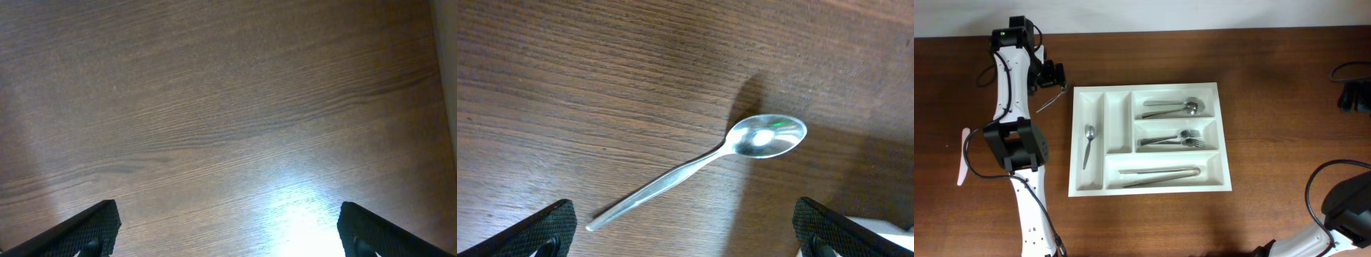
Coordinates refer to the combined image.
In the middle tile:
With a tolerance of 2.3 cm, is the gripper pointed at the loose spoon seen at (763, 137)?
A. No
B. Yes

A. No

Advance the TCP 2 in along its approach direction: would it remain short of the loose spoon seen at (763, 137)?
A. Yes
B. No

B. No

